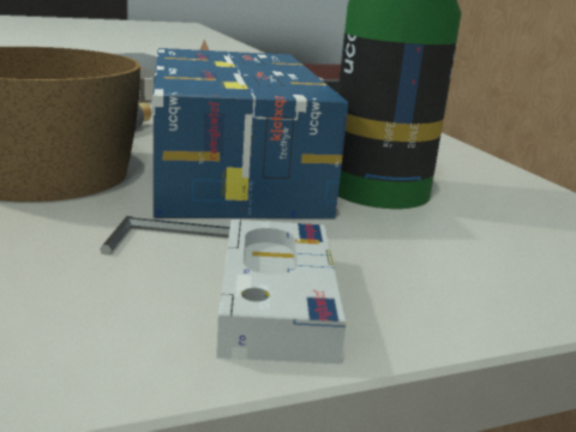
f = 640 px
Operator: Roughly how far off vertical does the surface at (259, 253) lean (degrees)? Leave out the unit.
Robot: 90
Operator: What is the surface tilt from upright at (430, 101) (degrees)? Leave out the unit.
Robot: 0
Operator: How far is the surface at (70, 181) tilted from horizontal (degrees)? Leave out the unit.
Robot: 78
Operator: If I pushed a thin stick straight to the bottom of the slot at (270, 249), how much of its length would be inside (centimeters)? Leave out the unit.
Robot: 0.6
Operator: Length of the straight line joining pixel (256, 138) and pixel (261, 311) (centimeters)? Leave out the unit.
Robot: 11.4
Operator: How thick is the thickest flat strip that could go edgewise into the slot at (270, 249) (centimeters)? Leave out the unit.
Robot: 1.9
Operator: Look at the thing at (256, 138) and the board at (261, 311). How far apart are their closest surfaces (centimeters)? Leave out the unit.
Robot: 3.7
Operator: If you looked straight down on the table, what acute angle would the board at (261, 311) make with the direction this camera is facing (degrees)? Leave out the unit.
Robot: 4
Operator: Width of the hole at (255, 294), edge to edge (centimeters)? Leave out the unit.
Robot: 0.9
